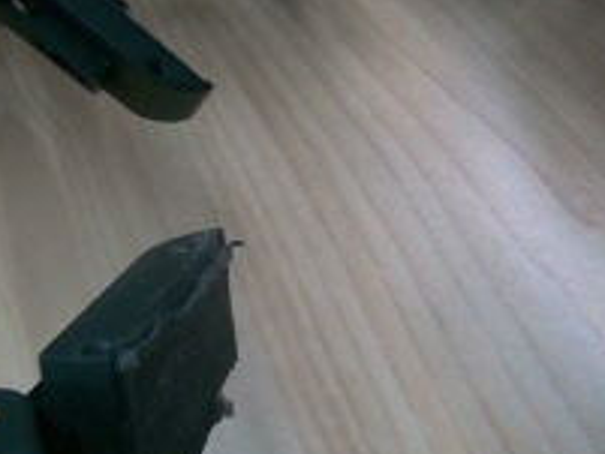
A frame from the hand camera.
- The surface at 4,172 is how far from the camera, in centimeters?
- around 22.5 centimeters
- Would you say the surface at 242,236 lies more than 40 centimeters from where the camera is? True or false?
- false
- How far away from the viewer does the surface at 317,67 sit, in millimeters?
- around 202 millimeters
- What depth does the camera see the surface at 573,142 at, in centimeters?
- around 15.9 centimeters
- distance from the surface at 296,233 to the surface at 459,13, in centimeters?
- around 8.4 centimeters
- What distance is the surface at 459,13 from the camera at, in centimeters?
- around 19.4 centimeters
